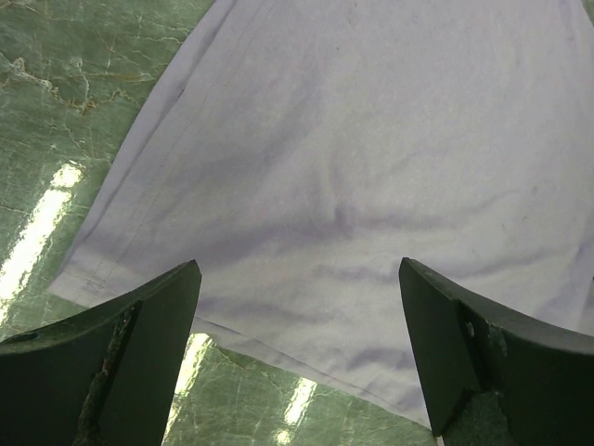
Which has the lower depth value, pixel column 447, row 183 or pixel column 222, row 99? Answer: pixel column 222, row 99
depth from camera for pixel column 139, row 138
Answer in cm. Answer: roughly 20.6 centimetres
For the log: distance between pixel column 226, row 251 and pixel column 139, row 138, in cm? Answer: roughly 8.4 centimetres
